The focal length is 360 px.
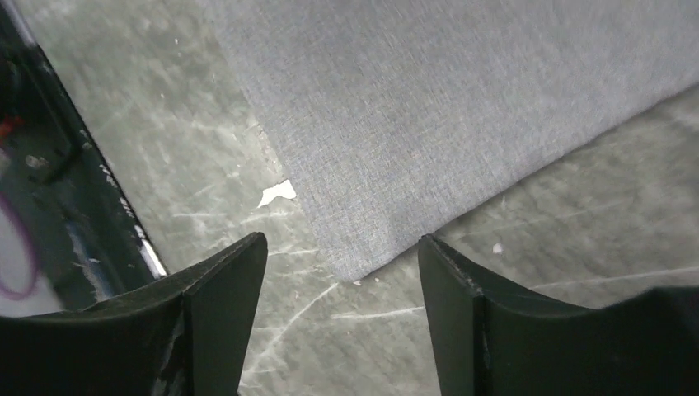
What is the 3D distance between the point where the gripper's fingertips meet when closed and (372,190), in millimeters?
95

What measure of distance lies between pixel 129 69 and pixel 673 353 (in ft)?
1.20

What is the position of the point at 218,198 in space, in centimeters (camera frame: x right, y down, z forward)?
(-10.7, 0.2, 27.7)

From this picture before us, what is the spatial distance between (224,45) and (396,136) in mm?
153

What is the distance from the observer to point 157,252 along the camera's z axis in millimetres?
296

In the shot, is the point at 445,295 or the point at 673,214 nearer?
the point at 445,295

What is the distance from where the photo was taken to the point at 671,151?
193 mm

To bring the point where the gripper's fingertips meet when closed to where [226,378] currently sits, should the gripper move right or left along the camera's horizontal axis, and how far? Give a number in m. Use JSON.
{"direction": "left", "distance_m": 0.032}

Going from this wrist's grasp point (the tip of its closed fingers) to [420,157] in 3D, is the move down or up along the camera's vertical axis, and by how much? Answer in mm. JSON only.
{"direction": "up", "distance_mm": 43}

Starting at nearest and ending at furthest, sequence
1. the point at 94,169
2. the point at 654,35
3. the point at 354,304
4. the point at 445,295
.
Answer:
the point at 445,295 → the point at 654,35 → the point at 354,304 → the point at 94,169

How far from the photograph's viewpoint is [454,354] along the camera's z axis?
0.09m

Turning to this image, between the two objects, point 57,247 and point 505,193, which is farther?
point 57,247

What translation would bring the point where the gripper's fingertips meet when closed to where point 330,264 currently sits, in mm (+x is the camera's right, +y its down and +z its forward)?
(-12, 29, 101)

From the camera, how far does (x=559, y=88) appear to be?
0.20 m

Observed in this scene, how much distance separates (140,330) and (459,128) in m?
0.20

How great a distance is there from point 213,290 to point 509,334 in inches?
2.85

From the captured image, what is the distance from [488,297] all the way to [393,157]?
16.3 cm

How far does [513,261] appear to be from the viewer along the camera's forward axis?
0.714ft

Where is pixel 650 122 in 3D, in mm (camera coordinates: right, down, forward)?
(163, -41, 195)

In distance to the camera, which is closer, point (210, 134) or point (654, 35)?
point (654, 35)

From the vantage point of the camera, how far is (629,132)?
19.8cm

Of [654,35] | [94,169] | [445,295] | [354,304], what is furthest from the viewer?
[94,169]

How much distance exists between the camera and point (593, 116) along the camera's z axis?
0.19m

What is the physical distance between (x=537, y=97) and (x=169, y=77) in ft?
0.89

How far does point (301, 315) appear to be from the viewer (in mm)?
259

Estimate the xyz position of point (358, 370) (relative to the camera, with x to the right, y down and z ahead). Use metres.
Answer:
(0.002, 0.121, 0.248)

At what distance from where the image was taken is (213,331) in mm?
94
